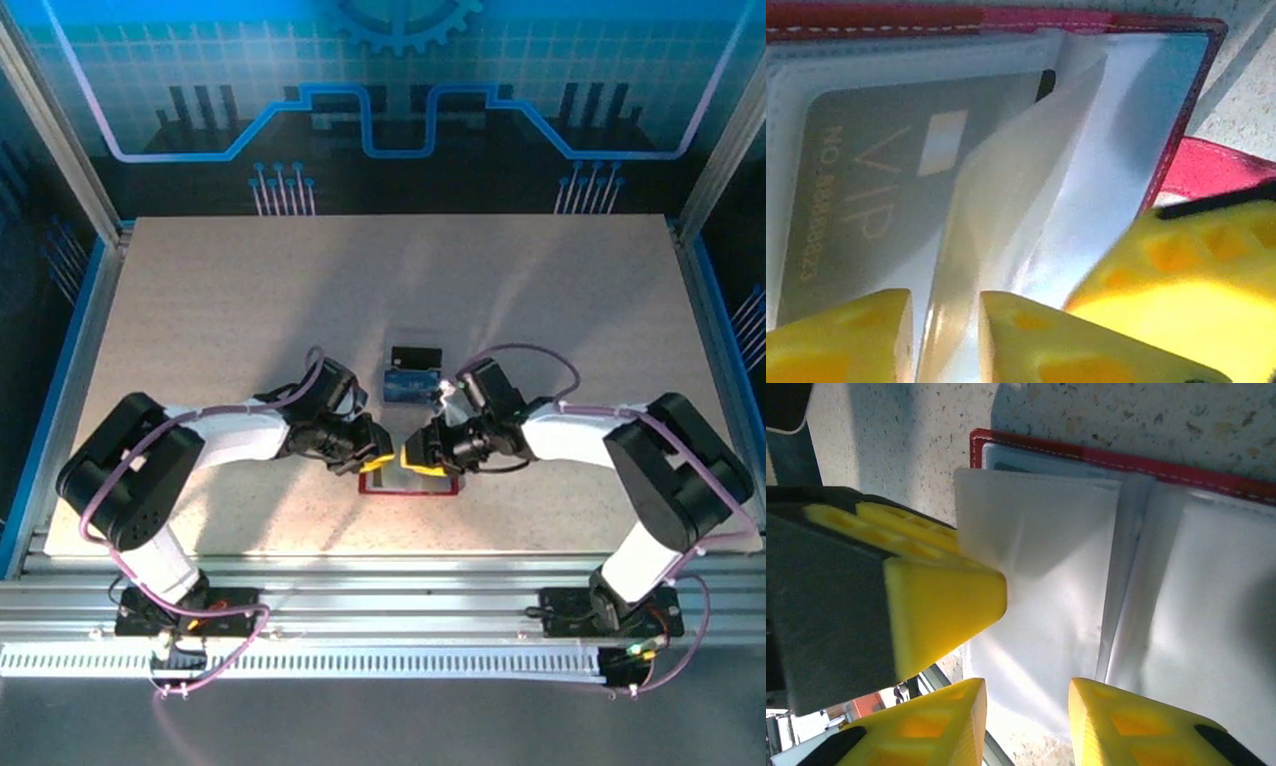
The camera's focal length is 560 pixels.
1. Where does the grey card seen at (x=880, y=202) lie vertically with respect to the gripper's line of approach, according to the wrist camera in mm? Format: JSON Use signs: + is up.
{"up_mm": 23}
2. The grey card seen at (x=880, y=202), left or right of the fingertips, and how much in mm? Format: JSON Use signs: + is right.
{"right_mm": -10}
